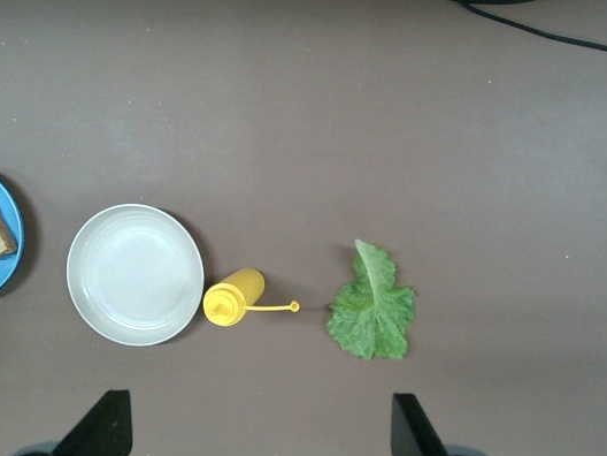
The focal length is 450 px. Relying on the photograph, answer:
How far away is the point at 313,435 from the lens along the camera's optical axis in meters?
0.63

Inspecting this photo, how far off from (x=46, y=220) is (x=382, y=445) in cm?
58.2

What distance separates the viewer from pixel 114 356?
64.2cm

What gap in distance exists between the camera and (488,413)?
60.8cm

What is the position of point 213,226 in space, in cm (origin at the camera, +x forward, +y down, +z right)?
(62.1, -0.2, -12.6)

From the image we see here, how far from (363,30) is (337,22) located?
0.04 m

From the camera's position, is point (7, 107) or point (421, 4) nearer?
point (421, 4)

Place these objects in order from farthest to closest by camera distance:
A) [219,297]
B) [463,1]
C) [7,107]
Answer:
1. [7,107]
2. [463,1]
3. [219,297]

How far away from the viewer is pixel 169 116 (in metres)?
0.62

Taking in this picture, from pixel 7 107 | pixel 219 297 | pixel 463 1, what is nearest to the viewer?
pixel 219 297

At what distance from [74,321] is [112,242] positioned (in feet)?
0.45

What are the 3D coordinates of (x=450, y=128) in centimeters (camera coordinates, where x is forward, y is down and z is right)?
(59.2, -13.1, 19.2)

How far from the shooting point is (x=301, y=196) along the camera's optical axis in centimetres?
61.0

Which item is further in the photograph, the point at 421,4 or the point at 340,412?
the point at 340,412

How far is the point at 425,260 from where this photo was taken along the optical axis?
604mm

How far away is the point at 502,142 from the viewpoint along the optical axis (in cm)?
58.8

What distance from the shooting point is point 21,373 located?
65.4 cm

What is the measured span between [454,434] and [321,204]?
0.37 metres

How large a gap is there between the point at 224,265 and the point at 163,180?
0.15 metres

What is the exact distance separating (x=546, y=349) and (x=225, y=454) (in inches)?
18.70

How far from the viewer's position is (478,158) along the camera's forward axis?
0.59 meters

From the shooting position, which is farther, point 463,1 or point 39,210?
point 39,210

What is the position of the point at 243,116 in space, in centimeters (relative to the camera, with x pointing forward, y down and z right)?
(60.9, -15.1, -8.3)
